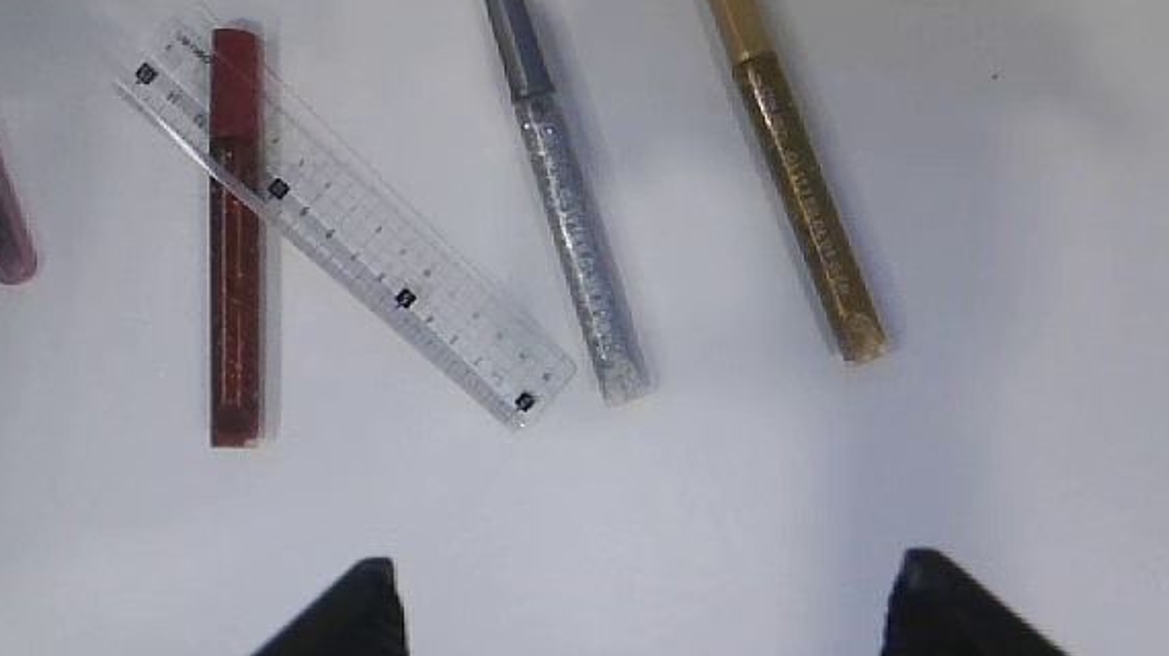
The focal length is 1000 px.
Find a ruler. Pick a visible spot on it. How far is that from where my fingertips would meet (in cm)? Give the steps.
Where the fingertips would meet: pixel (638, 581), depth ≈ 12.1 cm
Ruler: pixel (318, 193), depth ≈ 31.7 cm
Ahead = object depth - fingertip depth = 31.7 - 12.1 = 19.6 cm
Right of the fingertips ≈ -10.2 cm
Down from the fingertips ≈ -8.1 cm
Distance = sqrt(ahead^2 + right^2 + down^2) = sqrt(19.6^2 + (-10.2)^2 + (-8.1)^2) = 23.5 cm
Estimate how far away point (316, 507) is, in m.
0.336
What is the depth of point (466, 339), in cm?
32.3
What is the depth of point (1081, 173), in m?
0.309
